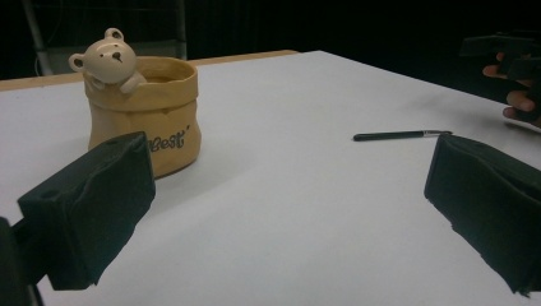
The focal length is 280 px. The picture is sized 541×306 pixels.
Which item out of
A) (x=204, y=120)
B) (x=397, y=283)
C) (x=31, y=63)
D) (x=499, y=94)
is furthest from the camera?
(x=31, y=63)

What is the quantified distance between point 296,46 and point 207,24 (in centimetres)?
123.4

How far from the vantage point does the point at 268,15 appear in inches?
57.99

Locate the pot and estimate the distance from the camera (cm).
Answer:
(146,111), 18.6 cm

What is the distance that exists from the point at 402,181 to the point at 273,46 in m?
1.396

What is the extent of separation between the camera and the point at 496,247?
0.067 m

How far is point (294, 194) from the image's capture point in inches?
8.79

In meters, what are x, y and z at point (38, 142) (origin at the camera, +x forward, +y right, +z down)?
(0.240, -0.203, -0.010)

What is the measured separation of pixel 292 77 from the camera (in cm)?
50.8

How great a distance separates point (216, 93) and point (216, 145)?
143 mm

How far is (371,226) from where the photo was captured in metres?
0.203

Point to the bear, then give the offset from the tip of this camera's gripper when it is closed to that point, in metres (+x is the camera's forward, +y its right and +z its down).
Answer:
[109,58], offset (0.047, -0.103, -0.057)

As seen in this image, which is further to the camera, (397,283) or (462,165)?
(397,283)

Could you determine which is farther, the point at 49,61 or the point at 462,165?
the point at 49,61

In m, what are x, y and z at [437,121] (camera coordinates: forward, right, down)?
(0.405, 0.245, -0.046)

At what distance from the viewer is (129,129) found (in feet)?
0.615

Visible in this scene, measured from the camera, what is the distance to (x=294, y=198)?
0.719 feet

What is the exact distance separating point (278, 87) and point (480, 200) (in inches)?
15.64

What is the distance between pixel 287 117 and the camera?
0.351 metres
